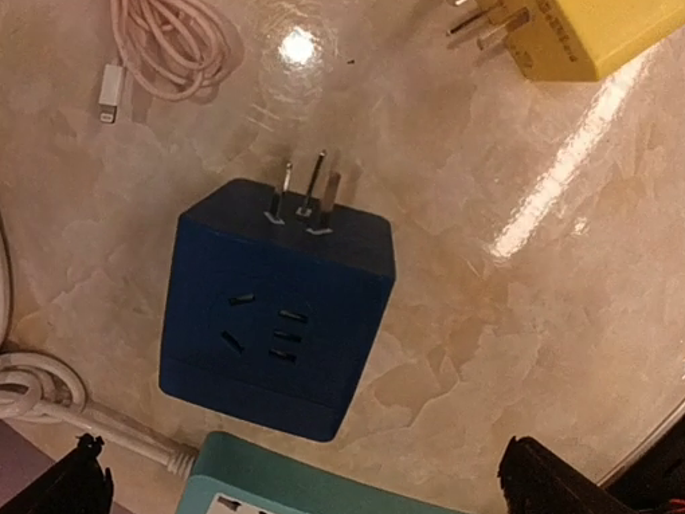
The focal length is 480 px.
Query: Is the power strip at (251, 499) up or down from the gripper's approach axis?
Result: down
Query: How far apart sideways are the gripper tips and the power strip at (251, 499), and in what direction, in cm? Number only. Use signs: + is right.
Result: -2.1
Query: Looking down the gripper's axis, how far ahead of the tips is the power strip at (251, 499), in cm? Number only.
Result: 5.6
